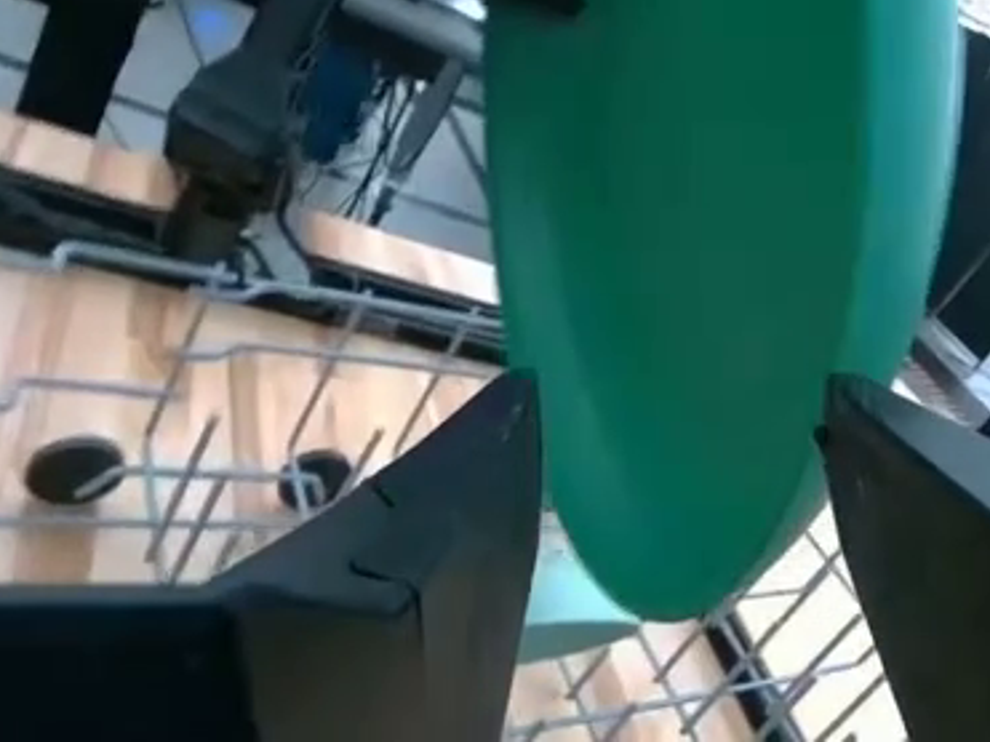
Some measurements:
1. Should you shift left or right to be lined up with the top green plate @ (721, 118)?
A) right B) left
A
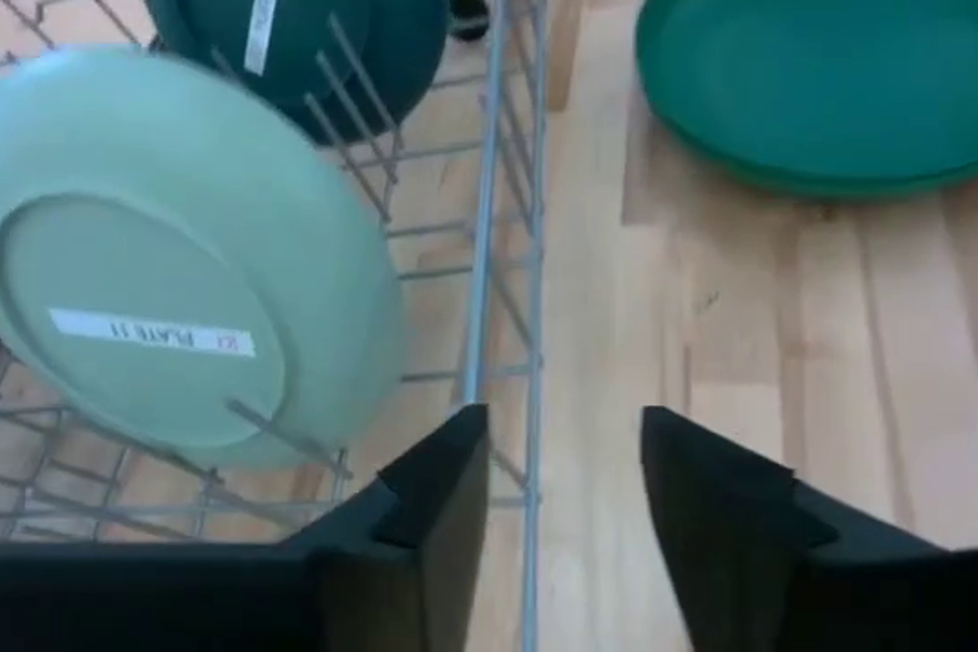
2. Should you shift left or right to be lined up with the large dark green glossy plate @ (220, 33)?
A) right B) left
B
